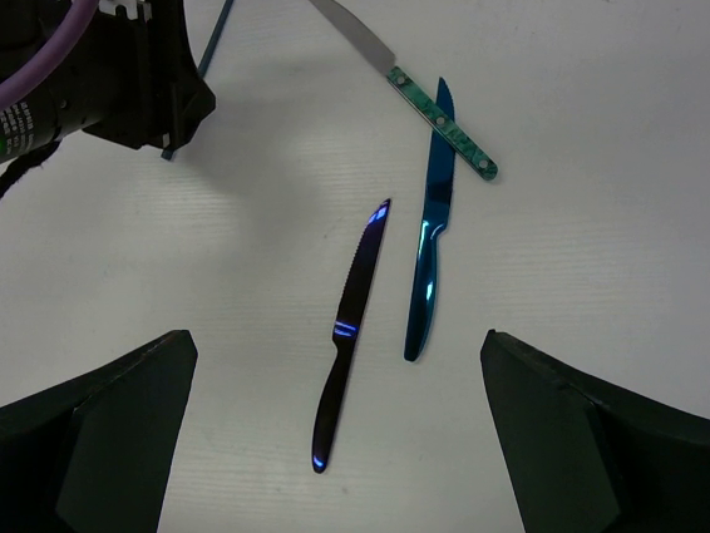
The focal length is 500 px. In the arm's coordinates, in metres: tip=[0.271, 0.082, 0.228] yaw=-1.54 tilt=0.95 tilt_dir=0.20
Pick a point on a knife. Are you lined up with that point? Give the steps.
Knife: at (361, 271)
Where the gripper would land, going straight down: (410, 323)
Error right in the image ≈ -0.037 m
Error up in the image ≈ 0.039 m
Image right, in the arm's axes = (cos(yaw), sin(yaw)) = (cos(-1.54), sin(-1.54)) = (0.031, -1.000)
Image up, in the arm's axes = (-sin(yaw), cos(yaw)) = (1.000, 0.031)
Move = error right × image right + error up × image up = -0.037 × (0.031, -1.000) + 0.039 × (1.000, 0.031) = (0.038, 0.038) m
Goal = tip + move = (0.271, 0.082) + (0.038, 0.038) = (0.309, 0.120) m
Length of the move = √(0.038² + 0.038²) = 0.054 m
Lined up (within 0.02 m)? 0.054 ≥ 0.02, so no
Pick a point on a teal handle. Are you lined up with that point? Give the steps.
Teal handle: at (402, 80)
Where the gripper would land, going straight down: (410, 323)
Error right in the image ≈ -0.002 m
Error up in the image ≈ 0.182 m
Image right, in the arm's axes = (cos(yaw), sin(yaw)) = (cos(-1.54), sin(-1.54)) = (0.031, -1.000)
Image up, in the arm's axes = (-sin(yaw), cos(yaw)) = (1.000, 0.031)
Move = error right × image right + error up × image up = -0.002 × (0.031, -1.000) + 0.182 × (1.000, 0.031) = (0.182, 0.008) m
Goal = tip + move = (0.271, 0.082) + (0.182, 0.008) = (0.453, 0.090) m
Length of the move = √(0.182² + 0.008²) = 0.182 m
Lined up (within 0.02 m)? 0.182 ≥ 0.02, so no
